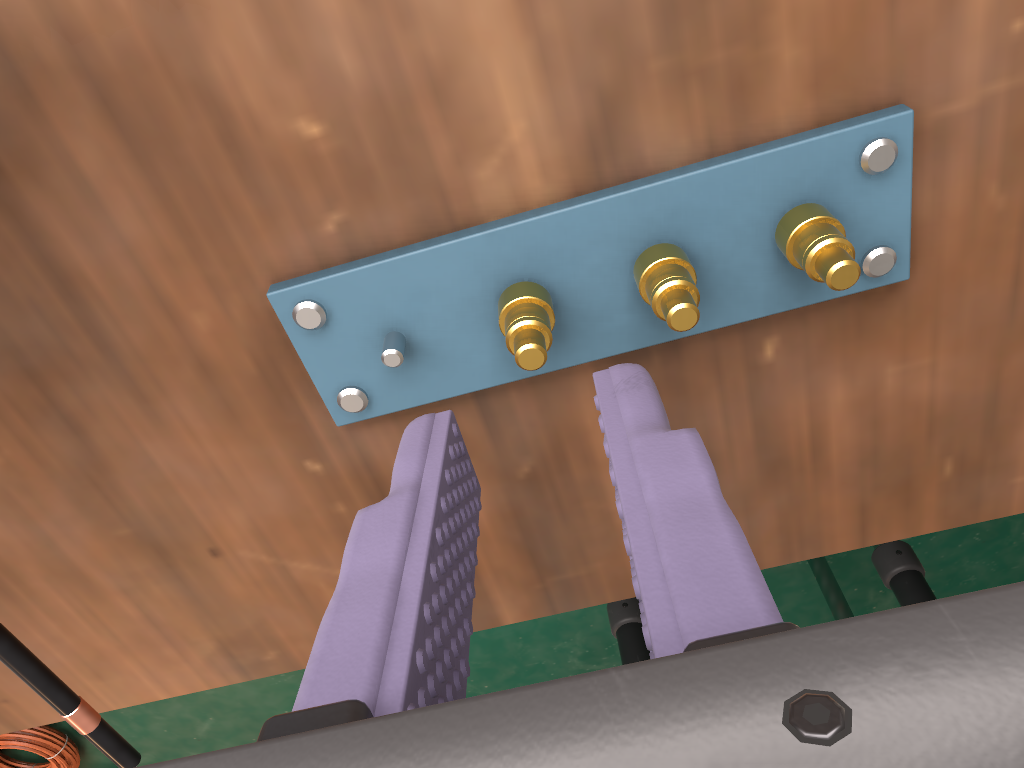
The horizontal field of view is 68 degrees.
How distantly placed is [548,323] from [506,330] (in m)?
0.01

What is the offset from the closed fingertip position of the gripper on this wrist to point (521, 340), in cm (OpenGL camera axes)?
(-0.2, 2.0, -3.5)

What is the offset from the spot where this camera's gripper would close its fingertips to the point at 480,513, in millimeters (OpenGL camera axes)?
(-15, -35, -110)

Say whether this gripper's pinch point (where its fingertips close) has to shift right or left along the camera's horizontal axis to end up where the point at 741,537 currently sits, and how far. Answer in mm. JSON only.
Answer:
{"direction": "right", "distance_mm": 23}

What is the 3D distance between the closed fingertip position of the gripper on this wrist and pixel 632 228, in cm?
7.2

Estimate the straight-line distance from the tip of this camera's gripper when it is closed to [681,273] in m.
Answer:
0.06

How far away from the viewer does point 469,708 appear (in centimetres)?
6.4

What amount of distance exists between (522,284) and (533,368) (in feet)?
0.09

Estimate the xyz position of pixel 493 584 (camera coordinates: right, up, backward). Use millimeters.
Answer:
(-7, -75, -283)

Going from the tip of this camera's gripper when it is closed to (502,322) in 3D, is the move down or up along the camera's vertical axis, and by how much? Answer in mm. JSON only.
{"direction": "up", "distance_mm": 26}

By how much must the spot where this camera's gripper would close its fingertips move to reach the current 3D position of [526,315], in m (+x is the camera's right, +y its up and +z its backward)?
(-0.001, 0.027, -0.040)

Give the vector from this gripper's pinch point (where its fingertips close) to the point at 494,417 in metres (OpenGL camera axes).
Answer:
(-0.010, -0.001, -0.086)

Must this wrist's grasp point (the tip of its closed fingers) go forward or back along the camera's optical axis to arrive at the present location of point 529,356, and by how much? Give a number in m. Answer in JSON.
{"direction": "forward", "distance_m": 0.034}

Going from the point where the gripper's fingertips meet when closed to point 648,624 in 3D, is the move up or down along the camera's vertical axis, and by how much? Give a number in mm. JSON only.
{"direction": "down", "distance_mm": 17}

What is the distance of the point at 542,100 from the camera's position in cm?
18.3

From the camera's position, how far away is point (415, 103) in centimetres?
18.2

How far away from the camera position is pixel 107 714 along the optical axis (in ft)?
5.28

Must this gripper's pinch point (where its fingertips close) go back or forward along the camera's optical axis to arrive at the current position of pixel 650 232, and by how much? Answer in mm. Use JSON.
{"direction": "forward", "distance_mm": 45}

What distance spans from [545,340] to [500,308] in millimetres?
17

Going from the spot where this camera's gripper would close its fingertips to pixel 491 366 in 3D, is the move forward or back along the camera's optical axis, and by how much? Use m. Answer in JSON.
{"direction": "forward", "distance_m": 0.067}
